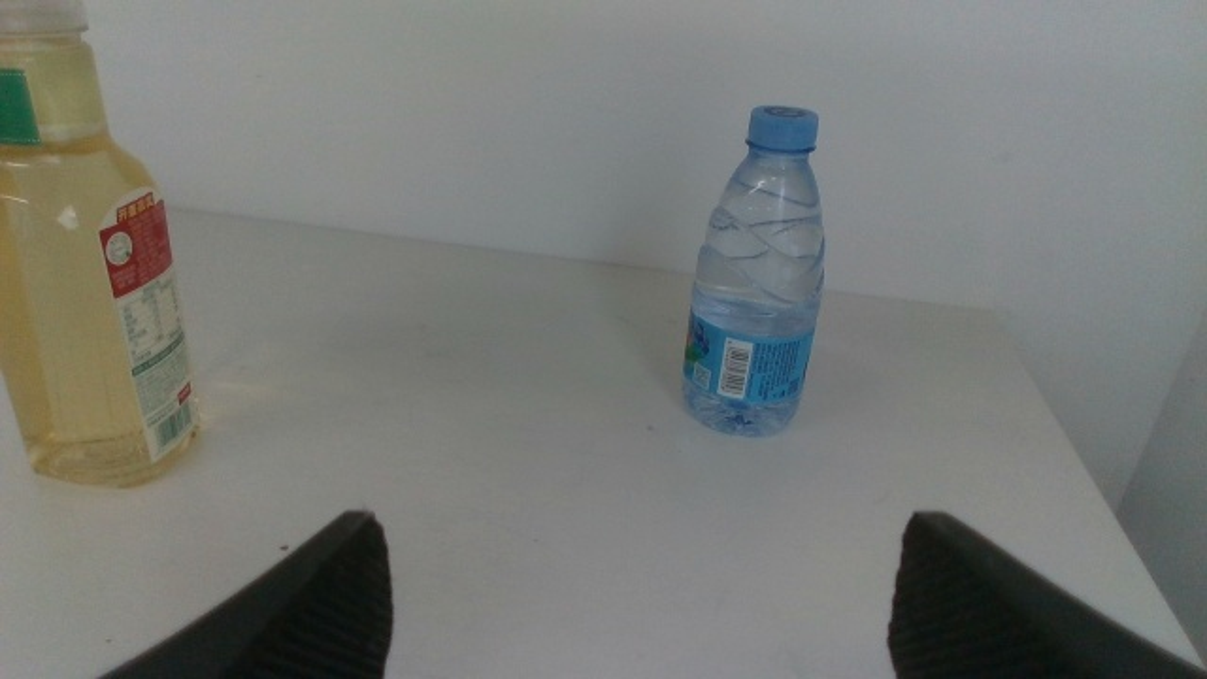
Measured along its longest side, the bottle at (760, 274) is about 17 cm.
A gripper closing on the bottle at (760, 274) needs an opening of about 6 cm.
